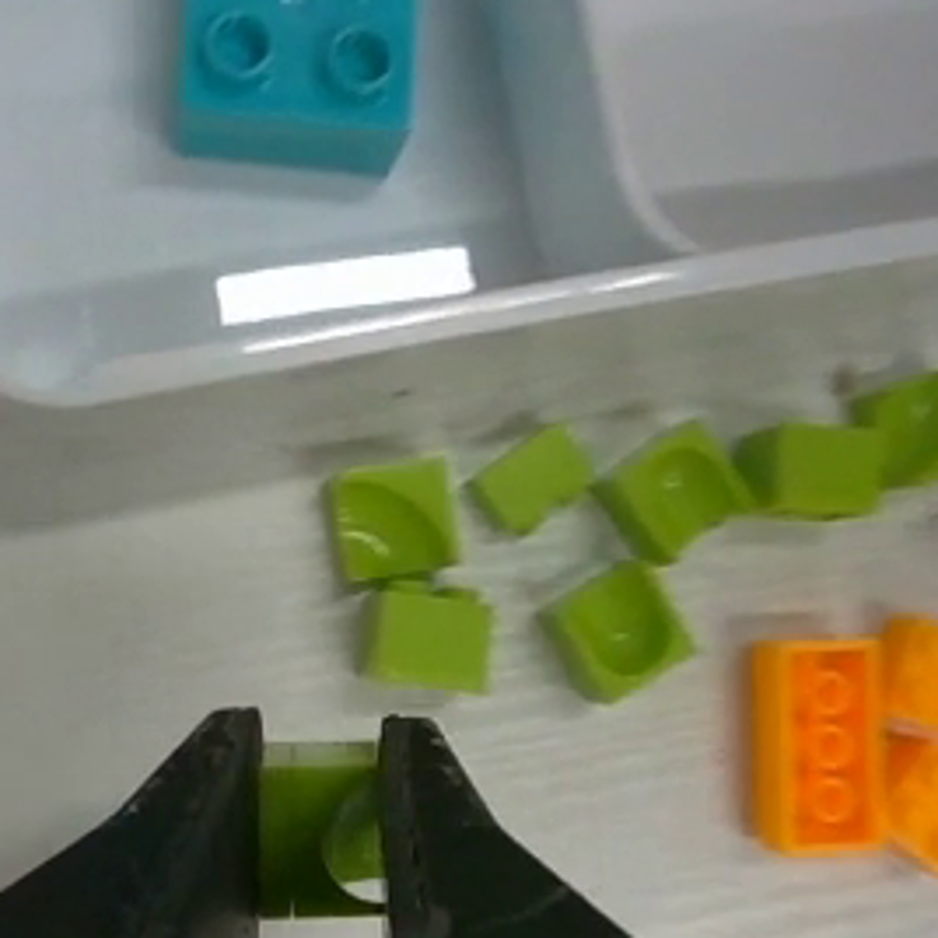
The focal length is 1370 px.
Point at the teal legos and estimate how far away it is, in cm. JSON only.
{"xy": [292, 33], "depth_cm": 18.1}
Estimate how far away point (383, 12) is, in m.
0.18
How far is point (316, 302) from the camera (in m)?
0.20
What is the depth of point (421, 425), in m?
0.20
